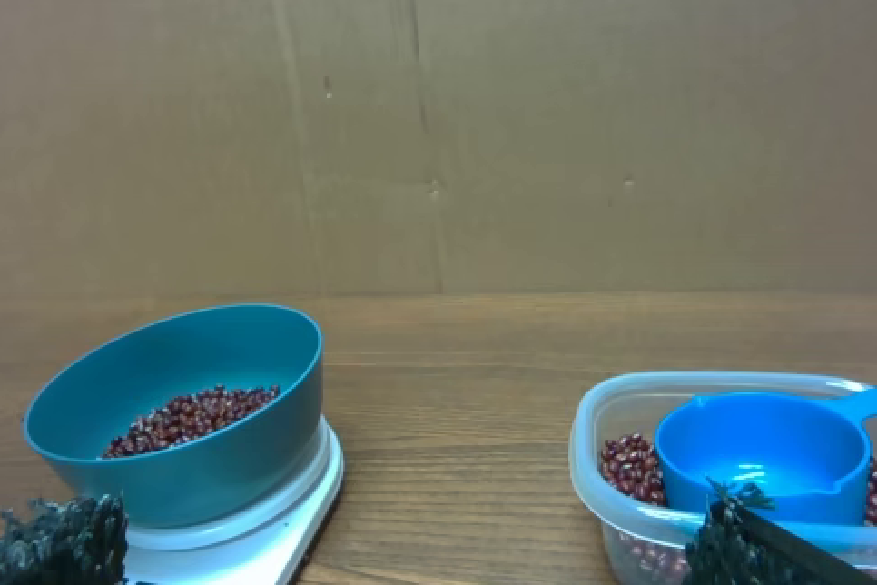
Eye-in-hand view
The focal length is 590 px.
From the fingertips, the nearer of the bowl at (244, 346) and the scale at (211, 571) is the scale.
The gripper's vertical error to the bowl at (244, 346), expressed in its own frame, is 12.5 cm down.
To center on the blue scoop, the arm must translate right.
